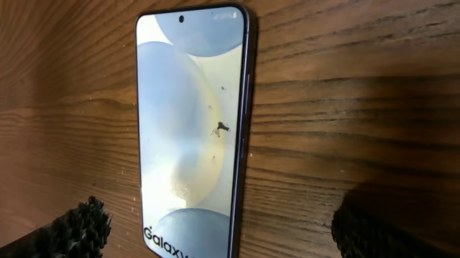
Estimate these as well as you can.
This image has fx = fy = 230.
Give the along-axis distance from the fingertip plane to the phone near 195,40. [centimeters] 4.7 cm
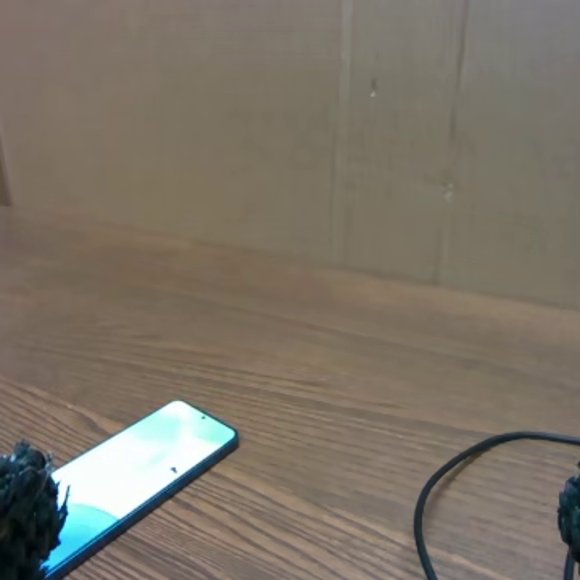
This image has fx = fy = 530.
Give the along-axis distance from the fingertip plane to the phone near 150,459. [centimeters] 20.4 cm
